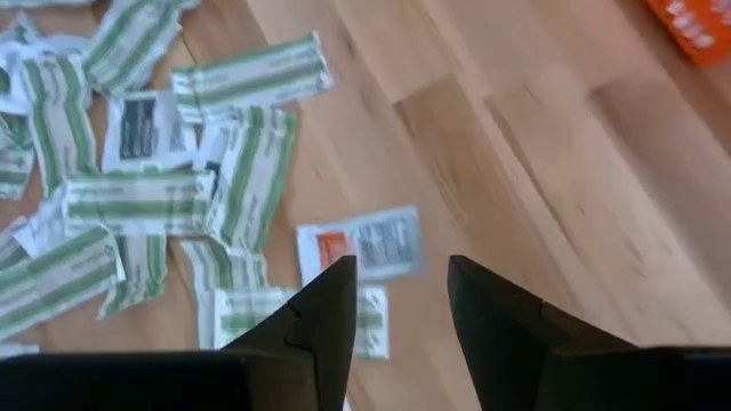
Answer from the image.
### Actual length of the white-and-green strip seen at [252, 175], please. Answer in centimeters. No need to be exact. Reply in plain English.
Somewhere around 8 centimetres.

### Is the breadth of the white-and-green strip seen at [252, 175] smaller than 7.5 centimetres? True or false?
True

